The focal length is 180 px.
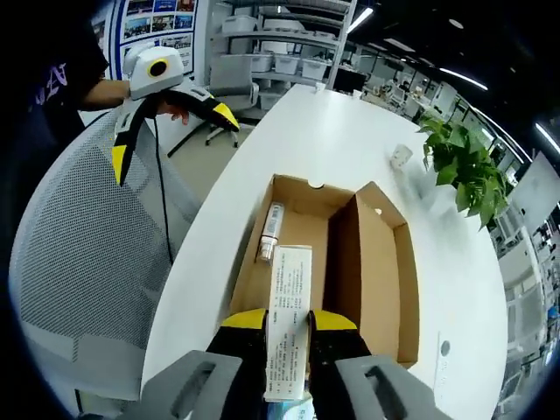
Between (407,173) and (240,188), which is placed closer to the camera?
(240,188)

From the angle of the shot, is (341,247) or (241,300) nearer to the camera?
(241,300)

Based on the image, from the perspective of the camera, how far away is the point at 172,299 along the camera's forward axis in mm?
245

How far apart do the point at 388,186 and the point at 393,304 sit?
1.201ft

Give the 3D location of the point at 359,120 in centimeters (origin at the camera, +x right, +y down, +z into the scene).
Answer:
(36.9, -55.3, 81.7)

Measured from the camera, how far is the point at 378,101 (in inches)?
159.27

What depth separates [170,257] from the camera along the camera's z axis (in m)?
0.303

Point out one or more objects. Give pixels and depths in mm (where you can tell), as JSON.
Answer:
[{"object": "shoe box", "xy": [327, 280], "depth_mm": 308}, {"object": "small white carton", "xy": [288, 320], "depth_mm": 107}, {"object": "mesh chair", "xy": [80, 262]}]

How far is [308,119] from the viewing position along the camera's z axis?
0.692 meters

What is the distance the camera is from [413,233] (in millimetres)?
410

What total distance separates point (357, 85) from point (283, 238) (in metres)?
2.544

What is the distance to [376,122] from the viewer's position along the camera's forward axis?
0.882 meters

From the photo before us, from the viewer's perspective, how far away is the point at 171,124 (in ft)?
4.676

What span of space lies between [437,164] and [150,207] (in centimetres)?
69.6

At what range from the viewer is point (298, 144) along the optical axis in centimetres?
54.8

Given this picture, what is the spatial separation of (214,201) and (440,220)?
674 mm

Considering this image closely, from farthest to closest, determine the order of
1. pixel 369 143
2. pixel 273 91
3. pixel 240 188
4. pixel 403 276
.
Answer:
pixel 273 91 → pixel 369 143 → pixel 240 188 → pixel 403 276

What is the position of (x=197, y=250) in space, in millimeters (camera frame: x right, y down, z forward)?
(-168, 48, 305)
